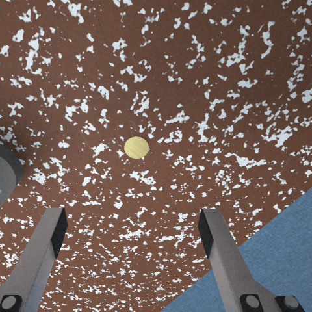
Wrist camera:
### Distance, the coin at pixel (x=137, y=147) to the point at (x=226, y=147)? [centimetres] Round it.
8cm

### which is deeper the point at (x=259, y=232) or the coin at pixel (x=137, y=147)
The point at (x=259, y=232)

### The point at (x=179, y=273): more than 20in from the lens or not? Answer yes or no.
No

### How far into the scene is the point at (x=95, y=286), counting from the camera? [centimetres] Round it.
32cm

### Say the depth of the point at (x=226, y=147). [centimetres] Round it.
22cm

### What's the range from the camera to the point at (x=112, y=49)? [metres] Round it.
0.18m

